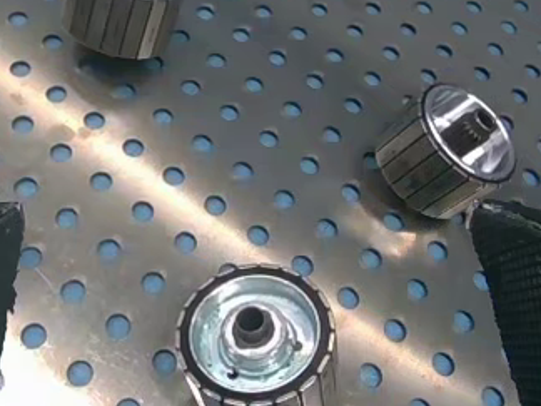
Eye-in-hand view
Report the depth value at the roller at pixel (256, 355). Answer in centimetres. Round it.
16 centimetres
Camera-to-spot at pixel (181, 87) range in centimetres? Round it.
23 centimetres
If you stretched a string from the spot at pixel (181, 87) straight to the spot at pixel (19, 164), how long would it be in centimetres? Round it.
6 centimetres
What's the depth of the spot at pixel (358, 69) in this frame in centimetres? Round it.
26 centimetres
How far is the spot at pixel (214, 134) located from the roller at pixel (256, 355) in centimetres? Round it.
9 centimetres
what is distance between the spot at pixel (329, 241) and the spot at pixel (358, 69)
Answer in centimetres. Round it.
8 centimetres
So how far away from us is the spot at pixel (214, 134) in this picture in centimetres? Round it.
22 centimetres
